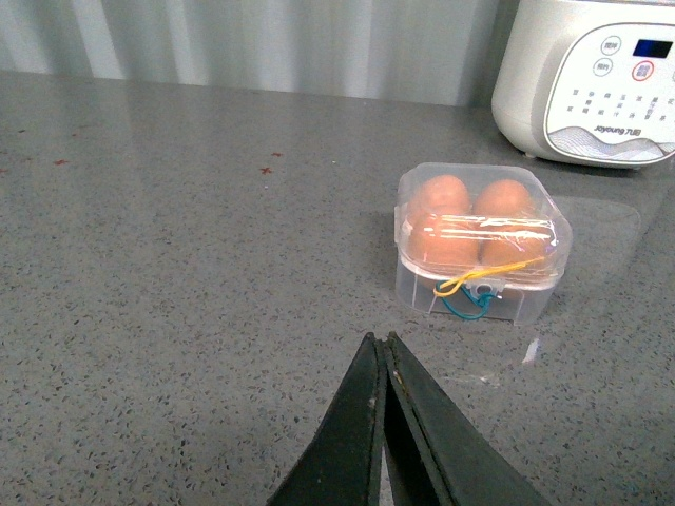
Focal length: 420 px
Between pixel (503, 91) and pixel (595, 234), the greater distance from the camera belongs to pixel (503, 91).
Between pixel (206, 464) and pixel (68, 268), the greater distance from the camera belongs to pixel (68, 268).
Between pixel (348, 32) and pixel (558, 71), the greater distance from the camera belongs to pixel (348, 32).
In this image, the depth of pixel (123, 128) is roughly 0.511 m.
